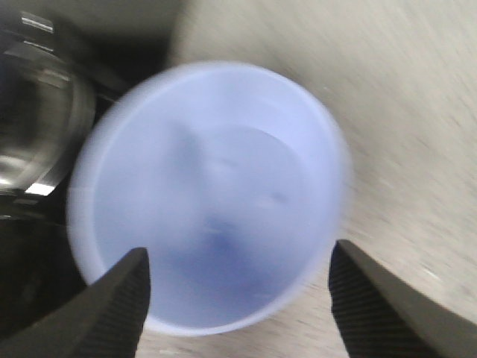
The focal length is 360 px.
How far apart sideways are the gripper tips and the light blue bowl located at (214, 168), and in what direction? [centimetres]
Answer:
left: 1.8 cm
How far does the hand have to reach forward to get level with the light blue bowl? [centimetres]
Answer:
15.1 cm
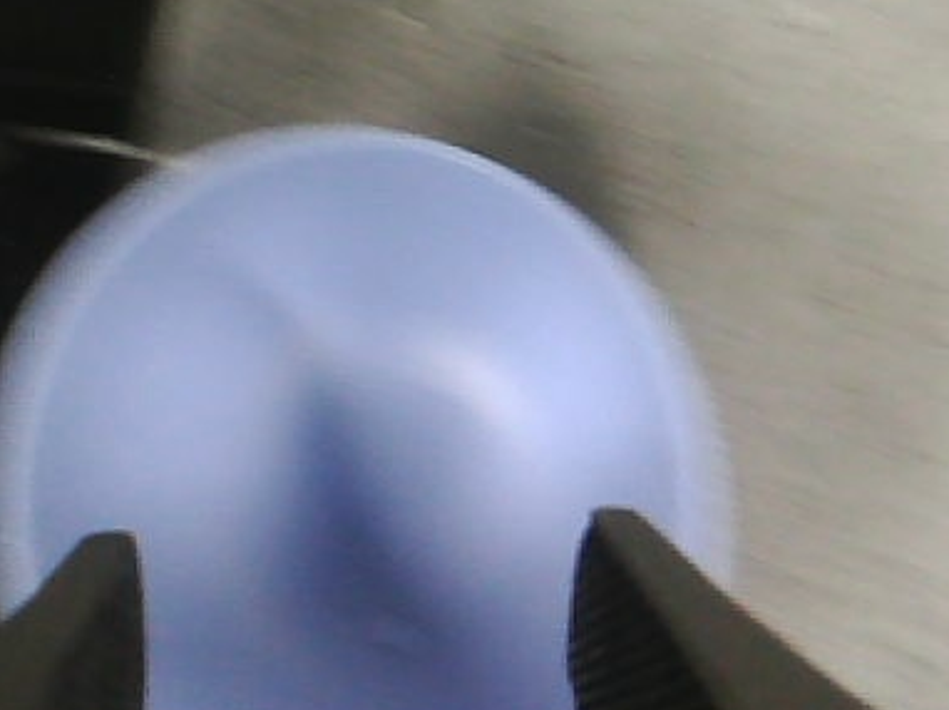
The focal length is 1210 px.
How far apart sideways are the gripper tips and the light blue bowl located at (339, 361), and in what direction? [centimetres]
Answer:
left: 0.4 cm
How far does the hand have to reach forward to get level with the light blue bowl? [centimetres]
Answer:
18.7 cm
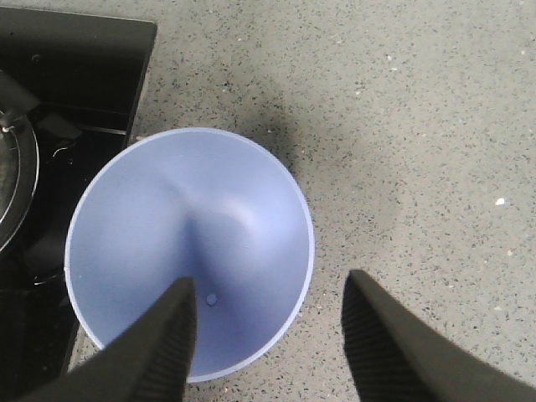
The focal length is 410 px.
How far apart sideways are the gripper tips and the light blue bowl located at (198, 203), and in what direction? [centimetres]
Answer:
left: 5.3 cm
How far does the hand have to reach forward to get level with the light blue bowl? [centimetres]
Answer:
18.7 cm
